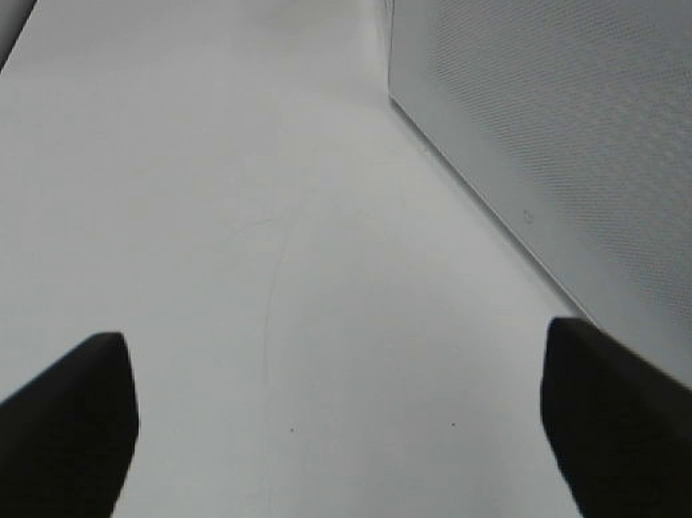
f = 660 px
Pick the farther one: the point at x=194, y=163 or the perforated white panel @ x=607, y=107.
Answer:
It would be the point at x=194, y=163.
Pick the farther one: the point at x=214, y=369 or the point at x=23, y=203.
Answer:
It would be the point at x=23, y=203.
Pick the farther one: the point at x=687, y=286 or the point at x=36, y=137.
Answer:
It would be the point at x=36, y=137.
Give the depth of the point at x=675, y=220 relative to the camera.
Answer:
The camera is 0.330 m from the point at x=675, y=220.
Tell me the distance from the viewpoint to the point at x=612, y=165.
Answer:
Its depth is about 0.350 m.
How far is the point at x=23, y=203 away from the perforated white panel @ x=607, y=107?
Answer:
Close to 0.392 m.
